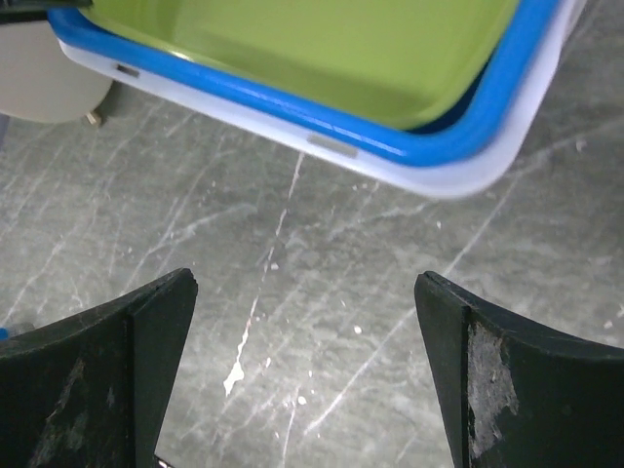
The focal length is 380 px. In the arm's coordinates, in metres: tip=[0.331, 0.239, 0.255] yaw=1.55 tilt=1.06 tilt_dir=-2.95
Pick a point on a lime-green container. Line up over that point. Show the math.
Lime-green container: pixel (391, 62)
Going straight down, the gripper lands at: (400, 282)
Gap right in the image ~ 0.005 m, ignoring height (the point only appears left of the landing spot because of the viewpoint)
Gap up in the image ~ 0.195 m
Image right, in the arm's axes = (cos(yaw), sin(yaw)) = (cos(1.55), sin(1.55)) = (0.021, 1.000)
Image up, in the arm's axes = (-sin(yaw), cos(yaw)) = (-1.000, 0.021)
Move = gap right * image right + gap up * image up = 0.005 * (0.021, 1.000) + 0.195 * (-1.000, 0.021) = (-0.195, 0.009) m
New position = tip + move = (0.331, 0.239) + (-0.195, 0.009) = (0.136, 0.248) m
Distance to move = sqrt((-0.195)**2 + 0.009**2) = 0.195 m
Lined up before moving (within 0.02 m)? 0.195 >= 0.02, so no
